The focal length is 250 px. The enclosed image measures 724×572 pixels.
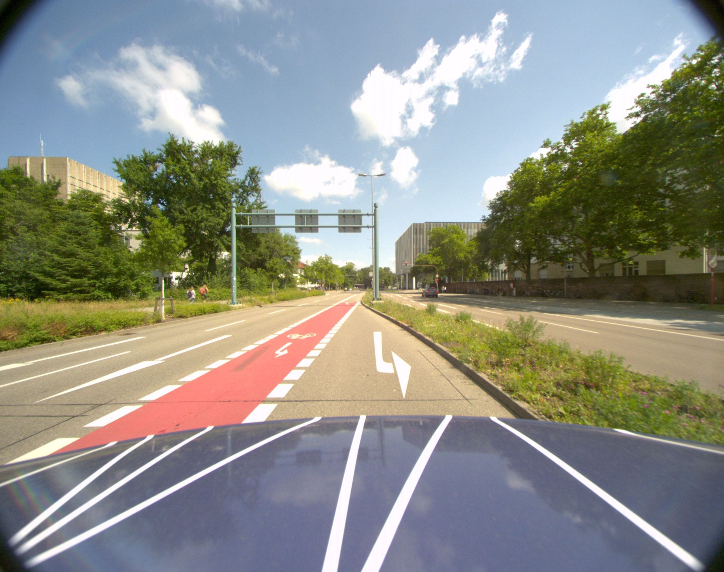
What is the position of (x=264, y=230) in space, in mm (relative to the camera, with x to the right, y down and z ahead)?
(-7458, -4437, 19163)

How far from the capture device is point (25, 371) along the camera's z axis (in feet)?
18.5

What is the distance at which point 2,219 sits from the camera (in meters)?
16.0

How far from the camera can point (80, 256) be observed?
1820 cm

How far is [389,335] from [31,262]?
26.9 m

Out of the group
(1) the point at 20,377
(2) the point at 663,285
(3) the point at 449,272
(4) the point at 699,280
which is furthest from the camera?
(3) the point at 449,272

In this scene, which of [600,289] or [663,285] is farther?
[600,289]

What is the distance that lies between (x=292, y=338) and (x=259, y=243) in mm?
29963

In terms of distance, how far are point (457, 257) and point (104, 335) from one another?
5585cm

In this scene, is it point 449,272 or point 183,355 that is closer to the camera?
point 183,355

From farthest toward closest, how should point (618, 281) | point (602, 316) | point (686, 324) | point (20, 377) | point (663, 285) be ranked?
point (618, 281)
point (663, 285)
point (602, 316)
point (686, 324)
point (20, 377)

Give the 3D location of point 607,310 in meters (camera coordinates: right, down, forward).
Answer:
(15.78, 1.40, 16.45)

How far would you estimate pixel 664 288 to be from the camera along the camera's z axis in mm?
20400

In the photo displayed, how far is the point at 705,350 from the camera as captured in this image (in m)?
6.63

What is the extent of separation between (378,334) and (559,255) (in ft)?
97.2

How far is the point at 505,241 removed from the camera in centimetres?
2876

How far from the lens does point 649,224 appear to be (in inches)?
857

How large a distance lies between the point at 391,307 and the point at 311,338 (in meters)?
6.74

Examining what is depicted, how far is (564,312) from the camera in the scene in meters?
16.5

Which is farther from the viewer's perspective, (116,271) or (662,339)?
(116,271)

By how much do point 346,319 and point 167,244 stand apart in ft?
29.9

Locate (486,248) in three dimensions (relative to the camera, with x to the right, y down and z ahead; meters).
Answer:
(15.85, -5.09, 32.64)

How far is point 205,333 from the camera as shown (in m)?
9.83
